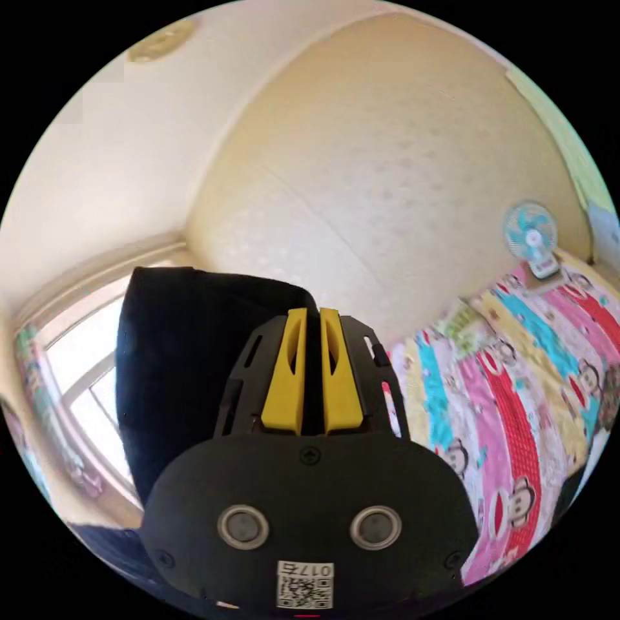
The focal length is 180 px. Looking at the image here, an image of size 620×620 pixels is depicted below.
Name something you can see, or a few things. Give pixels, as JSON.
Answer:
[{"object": "pants", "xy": [181, 361]}]

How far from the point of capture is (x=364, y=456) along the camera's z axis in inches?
1.70

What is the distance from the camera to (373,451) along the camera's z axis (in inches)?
1.73

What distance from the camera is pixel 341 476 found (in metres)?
0.04

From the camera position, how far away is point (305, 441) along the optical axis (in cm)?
4.8

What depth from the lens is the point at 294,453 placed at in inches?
1.76

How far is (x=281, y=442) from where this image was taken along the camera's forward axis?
48mm
